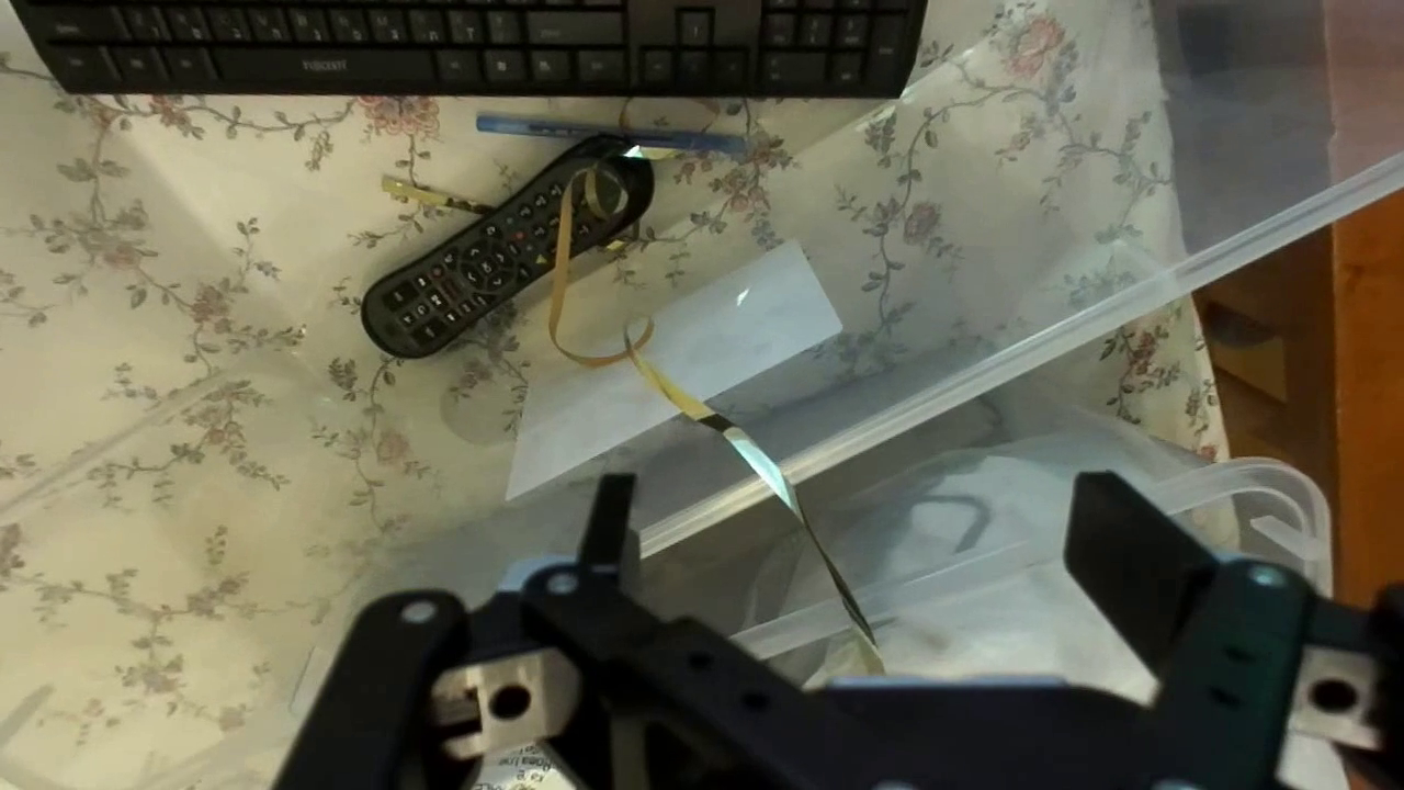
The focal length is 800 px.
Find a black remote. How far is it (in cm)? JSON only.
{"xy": [440, 297], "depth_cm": 47.5}
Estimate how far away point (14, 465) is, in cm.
53.0
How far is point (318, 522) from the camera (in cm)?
57.2
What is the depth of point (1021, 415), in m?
0.451
